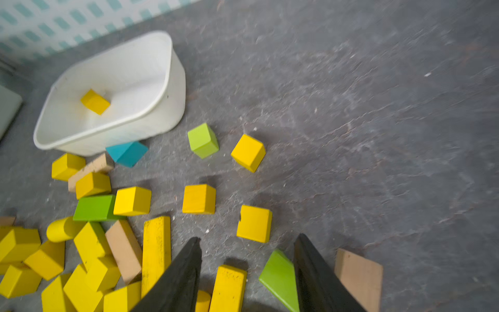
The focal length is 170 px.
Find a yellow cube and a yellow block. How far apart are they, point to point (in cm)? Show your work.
Yellow cube: at (200, 195), depth: about 20.9 cm
Yellow block: at (227, 297), depth: about 17.6 cm
Difference in the image plane: about 9.5 cm
Depth difference = 20.9 - 17.6 = 3.3 cm
Total distance = sqrt(difference in the image plane^2 + depth difference^2) = sqrt(9.5^2 + 3.3^2) = 10.1 cm
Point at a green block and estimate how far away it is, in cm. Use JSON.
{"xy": [203, 142], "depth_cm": 23.4}
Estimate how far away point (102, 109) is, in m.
0.356
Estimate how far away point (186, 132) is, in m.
0.285
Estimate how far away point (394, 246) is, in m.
0.170
